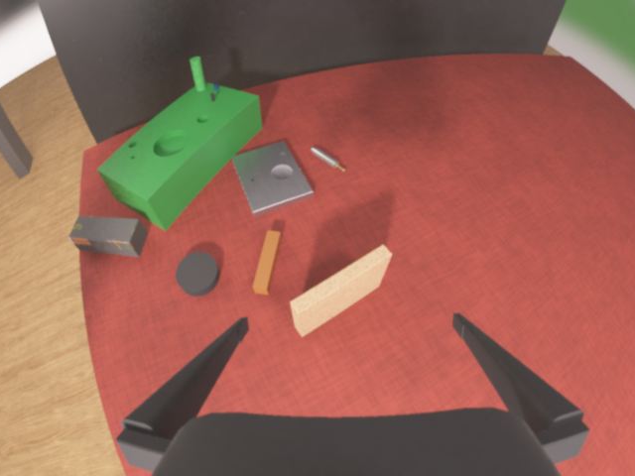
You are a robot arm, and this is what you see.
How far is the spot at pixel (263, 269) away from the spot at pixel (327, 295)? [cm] 9.0 cm
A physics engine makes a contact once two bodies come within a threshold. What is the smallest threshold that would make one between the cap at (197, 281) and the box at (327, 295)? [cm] 8.9 cm
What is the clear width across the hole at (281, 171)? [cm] 2.5 cm
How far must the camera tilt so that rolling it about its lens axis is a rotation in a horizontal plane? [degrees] 33 degrees
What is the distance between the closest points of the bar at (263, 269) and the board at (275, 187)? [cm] 3.2 cm
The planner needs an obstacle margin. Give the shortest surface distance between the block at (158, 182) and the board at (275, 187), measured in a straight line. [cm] 0.5 cm
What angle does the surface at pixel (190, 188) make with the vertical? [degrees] 0 degrees
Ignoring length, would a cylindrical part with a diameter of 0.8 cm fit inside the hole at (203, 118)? yes
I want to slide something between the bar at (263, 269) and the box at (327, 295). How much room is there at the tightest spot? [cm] 4.1 cm
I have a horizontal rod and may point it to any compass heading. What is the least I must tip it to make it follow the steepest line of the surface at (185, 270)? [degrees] 0 degrees
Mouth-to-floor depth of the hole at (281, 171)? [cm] 0.4 cm
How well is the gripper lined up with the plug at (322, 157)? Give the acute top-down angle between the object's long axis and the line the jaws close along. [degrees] 42 degrees
